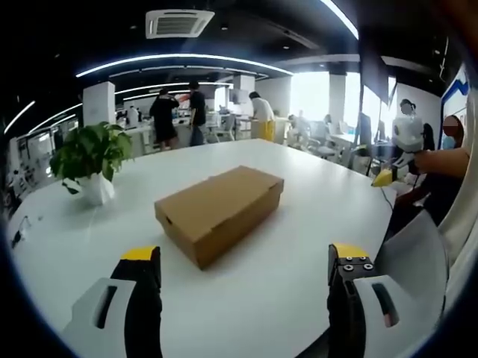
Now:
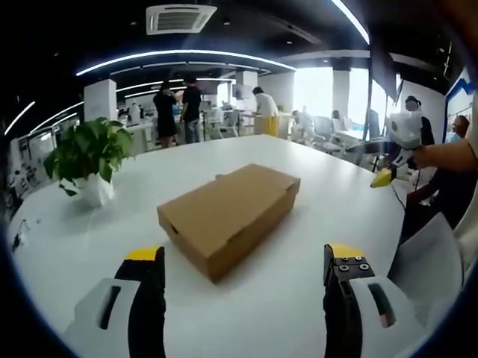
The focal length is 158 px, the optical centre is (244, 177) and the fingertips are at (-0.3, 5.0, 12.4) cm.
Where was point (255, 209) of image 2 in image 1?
[239, 204]
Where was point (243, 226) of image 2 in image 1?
[226, 218]
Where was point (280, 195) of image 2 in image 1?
[263, 192]
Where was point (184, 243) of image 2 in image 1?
[176, 232]
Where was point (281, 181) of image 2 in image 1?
[266, 181]
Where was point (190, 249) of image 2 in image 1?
[180, 236]
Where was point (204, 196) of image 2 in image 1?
[195, 193]
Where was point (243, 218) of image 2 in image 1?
[228, 211]
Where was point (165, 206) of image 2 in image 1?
[162, 201]
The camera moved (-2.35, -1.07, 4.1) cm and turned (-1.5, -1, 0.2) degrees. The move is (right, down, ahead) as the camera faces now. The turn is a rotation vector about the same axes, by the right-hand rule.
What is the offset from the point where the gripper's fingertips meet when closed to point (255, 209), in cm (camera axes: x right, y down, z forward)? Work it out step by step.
Match in image 1: (239, 204)
Lens distortion: small
Without the rotation = (239, 204) rotated by (1.5, 1, -0.2) degrees = (242, 200)
Disparity in x = 242 - 255 = -13 px
Pixels from centre = 242 - 244 = -2 px
Depth = (focal length · move right - pixels from centre · move ahead) / disparity = (158 · (-2.35) - (-2) · 4.1) / (-13) = (-371.3 - (-8.2)) / (-13) = -363.1 / (-13) = 27.9 cm
Right of the camera = (x - centre x) · depth / focal length = (255 - 244) · 27.9 / 158 = 1.9 cm
Down from the camera = (y - centre y) · depth / focal length = (209 - 177) · 27.9 / 158 = 5.7 cm
Offset = (right, down, depth) - fingertips = (1.9, 5.7, 27.9) - (-0.3, 5.0, 12.4) = (2.2, 0.7, 15.5) cm
Is that point where the fingertips would close? no
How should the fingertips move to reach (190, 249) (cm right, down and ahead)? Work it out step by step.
Match in image 1: (180, 236)
Lens distortion: too large to triangulate
Estimated depth ≈ 21.1 cm
Right of the camera ≈ -8.2 cm
Down from the camera ≈ 10.8 cm
Offset = (right, down, depth) - fingertips = (-8.2, 10.8, 21.1) - (-0.3, 5.0, 12.4) = (-7.9, 5.8, 8.7) cm
Is that point where the fingertips would close? no
